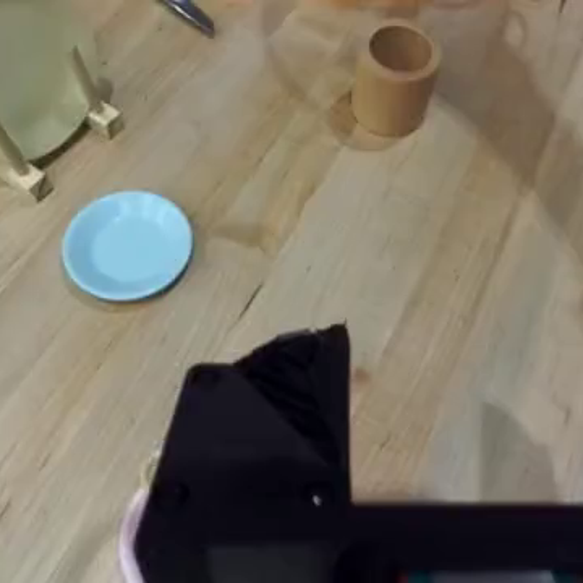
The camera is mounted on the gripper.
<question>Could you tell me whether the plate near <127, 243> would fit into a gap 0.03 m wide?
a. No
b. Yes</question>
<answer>a</answer>
